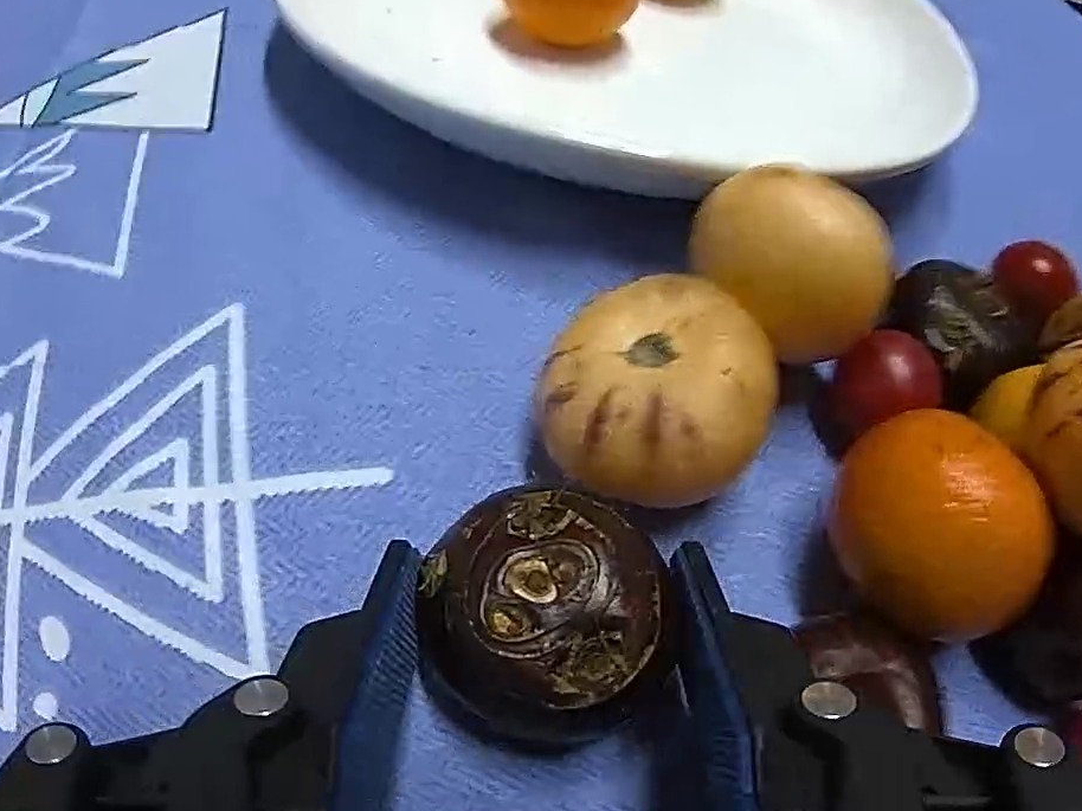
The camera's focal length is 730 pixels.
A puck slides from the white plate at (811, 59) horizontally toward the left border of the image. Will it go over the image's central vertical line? Yes.
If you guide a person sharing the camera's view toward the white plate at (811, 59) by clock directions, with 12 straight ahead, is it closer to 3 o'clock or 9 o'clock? 3 o'clock.
